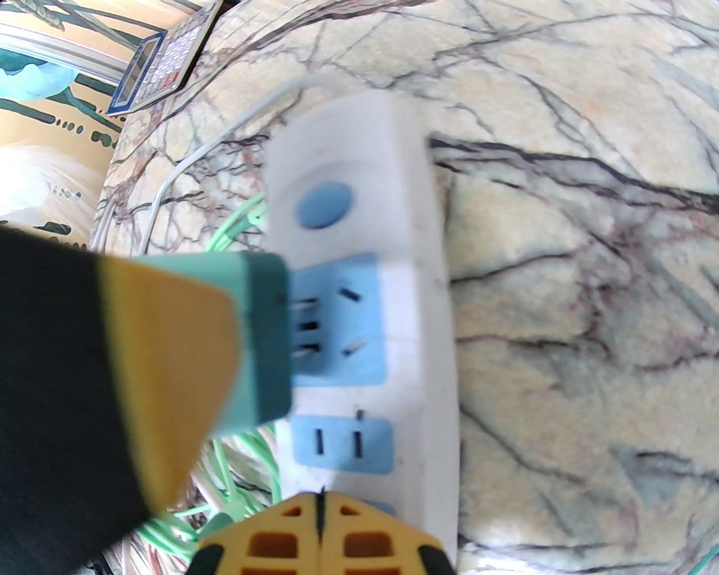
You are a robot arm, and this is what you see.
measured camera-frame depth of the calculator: 35.1 cm
